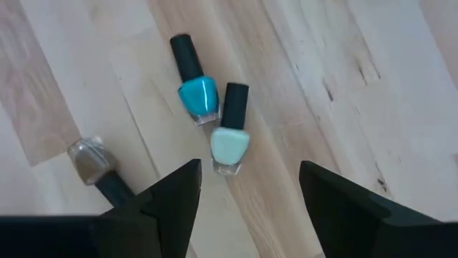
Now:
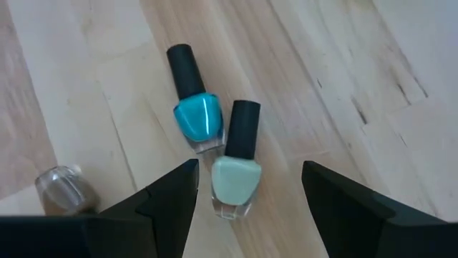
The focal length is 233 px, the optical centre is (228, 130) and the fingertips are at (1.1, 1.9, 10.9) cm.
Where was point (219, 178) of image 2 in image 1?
[216, 145]
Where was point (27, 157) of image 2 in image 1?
[53, 130]
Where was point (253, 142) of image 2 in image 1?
[243, 116]
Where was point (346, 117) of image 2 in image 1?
[316, 96]
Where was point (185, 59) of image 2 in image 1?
[186, 48]
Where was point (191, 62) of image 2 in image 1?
[191, 51]
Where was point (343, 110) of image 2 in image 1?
[315, 90]
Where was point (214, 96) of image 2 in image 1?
[211, 79]
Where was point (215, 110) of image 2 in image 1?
[212, 91]
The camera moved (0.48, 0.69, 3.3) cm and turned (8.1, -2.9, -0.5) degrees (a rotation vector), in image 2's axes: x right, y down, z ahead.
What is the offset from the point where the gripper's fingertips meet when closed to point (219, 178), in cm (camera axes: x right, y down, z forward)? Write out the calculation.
Same point in image 1: (216, 145)
Lens distortion: small
With the camera's turn undone = (216, 145) rotated by (-8.1, 2.9, 0.5) degrees = (227, 179)
Shift in x = 227 - 219 = 8 px, too small to triangulate
Depth by eye ~ 12.4 cm
Right of the camera = (x - centre x) * depth / focal length = (219 - 228) * 12.4 / 233 = -0.5 cm
Down from the camera = (y - centre y) * depth / focal length = (178 - 130) * 12.4 / 233 = 2.6 cm
From the fingertips = (right, down, depth) - fingertips = (-0.5, 2.6, 12.4) - (1.1, 1.9, 10.9) = (-1.6, 0.7, 1.5) cm
Is that point where the fingertips would close? maybe
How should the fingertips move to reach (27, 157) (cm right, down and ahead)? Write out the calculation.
Same point in image 1: (53, 130)
Lens distortion: small
With the camera's turn undone = (53, 130) rotated by (-8.1, 2.9, 0.5) degrees = (69, 161)
Shift in x = 69 - 27 = 42 px
Pixels from centre = 69 - 228 = -159 px
Depth = (focal length * move right - pixels from centre * move ahead) / shift = (233 * 0.48 - (-159) * 3.3) / 42 = (111.84 - (-524.7)) / 42 = 636.54 / 42 = 15.2 cm
Right of the camera ~ -13.3 cm
Down from the camera ~ 1.8 cm
From the fingertips = (right, down, depth) - fingertips = (-13.3, 1.8, 15.2) - (1.1, 1.9, 10.9) = (-14.4, -0.1, 4.3) cm
Is that point where the fingertips would close? no
